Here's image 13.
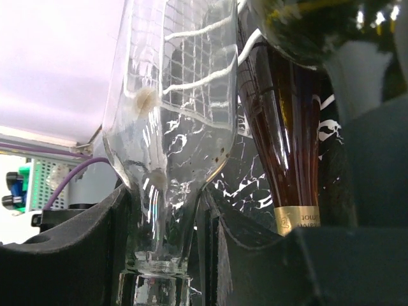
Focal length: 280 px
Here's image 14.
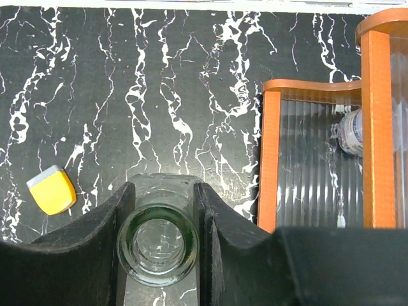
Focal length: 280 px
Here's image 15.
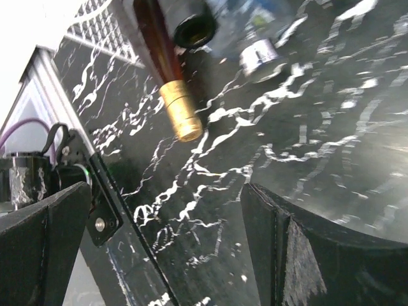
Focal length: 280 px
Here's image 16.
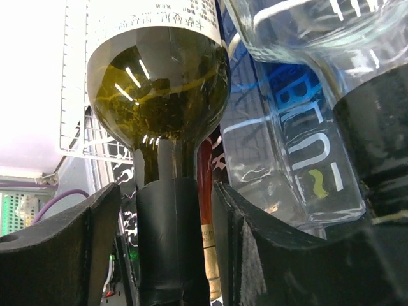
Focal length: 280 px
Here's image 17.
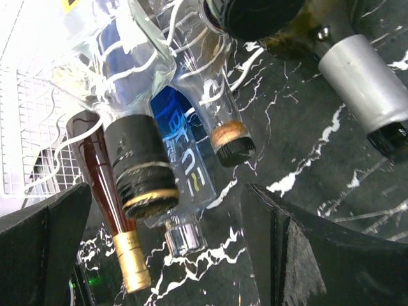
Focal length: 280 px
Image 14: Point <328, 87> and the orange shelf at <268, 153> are 10.9cm apart.
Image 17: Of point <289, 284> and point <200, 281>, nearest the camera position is point <289, 284>.
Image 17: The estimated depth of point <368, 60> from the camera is 16.0cm.
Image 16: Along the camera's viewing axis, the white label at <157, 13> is 11.5cm out.
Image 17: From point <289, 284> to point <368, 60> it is 13.3cm.
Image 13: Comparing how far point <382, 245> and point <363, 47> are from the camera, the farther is point <363, 47>.
